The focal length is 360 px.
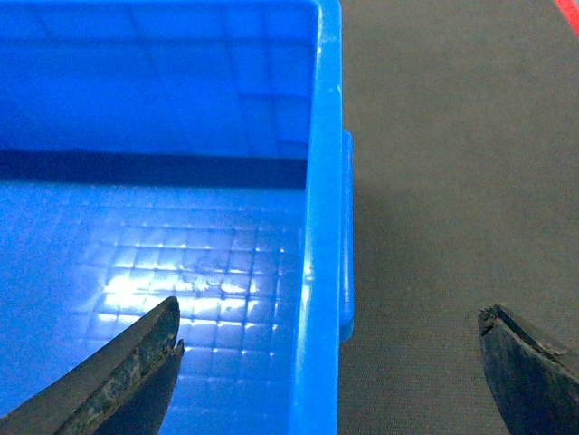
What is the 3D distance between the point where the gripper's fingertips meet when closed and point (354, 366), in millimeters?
200

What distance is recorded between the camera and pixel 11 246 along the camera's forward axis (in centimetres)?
33.6

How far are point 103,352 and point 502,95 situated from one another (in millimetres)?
499

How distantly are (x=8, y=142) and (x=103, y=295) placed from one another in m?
0.217

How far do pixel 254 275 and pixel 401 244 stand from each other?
13.6 cm

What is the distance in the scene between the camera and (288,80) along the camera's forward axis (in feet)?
0.942

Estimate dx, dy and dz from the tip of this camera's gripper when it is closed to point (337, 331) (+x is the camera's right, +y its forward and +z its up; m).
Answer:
(0.005, 0.028, -0.015)

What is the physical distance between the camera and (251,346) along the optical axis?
0.282 meters

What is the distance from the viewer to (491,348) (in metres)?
0.095

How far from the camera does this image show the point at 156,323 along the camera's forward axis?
0.084 m

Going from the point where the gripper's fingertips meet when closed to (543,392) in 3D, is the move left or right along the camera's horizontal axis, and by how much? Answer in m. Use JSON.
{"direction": "right", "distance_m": 0.043}

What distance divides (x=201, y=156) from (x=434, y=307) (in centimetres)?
26.5

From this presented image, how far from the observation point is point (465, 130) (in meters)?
0.409

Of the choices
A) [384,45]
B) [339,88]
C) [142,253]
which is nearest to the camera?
[339,88]

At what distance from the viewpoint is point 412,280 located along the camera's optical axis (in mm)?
314

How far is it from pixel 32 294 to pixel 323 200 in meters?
0.293

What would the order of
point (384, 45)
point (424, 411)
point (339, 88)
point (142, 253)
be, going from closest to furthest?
1. point (339, 88)
2. point (424, 411)
3. point (142, 253)
4. point (384, 45)

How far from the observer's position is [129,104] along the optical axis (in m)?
0.324

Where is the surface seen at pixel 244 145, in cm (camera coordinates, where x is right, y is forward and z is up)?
(-5.2, 35.8, 7.8)

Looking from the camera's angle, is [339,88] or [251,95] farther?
[251,95]

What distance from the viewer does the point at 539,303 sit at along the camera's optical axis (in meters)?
0.299

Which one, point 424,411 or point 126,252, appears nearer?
point 424,411

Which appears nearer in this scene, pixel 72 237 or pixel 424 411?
pixel 424 411

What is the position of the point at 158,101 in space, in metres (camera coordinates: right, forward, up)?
(-0.122, 0.319, 0.108)

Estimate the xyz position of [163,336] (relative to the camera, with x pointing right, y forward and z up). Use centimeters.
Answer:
(-3.2, 8.6, -2.6)

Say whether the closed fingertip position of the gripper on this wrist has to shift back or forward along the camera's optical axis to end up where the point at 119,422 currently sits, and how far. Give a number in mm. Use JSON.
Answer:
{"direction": "back", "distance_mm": 29}
